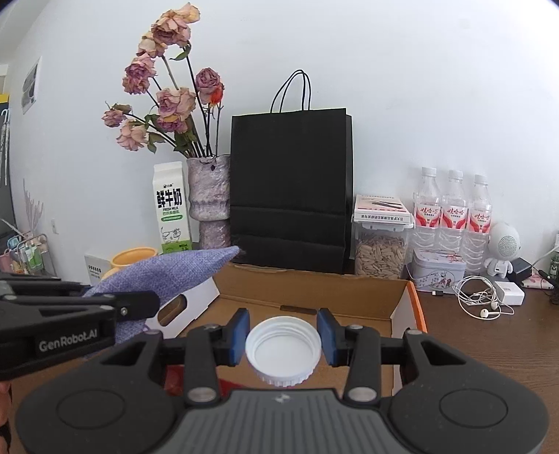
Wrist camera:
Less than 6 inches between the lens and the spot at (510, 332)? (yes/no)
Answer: no
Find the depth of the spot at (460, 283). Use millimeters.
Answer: 432 millimeters, roughly.
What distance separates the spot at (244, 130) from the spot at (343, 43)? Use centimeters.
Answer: ~31.9 centimeters
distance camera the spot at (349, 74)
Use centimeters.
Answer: It's roughly 53.8 centimeters from the lens.
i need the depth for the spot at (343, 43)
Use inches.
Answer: Estimated at 20.5 inches.
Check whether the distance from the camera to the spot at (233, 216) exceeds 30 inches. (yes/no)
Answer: no
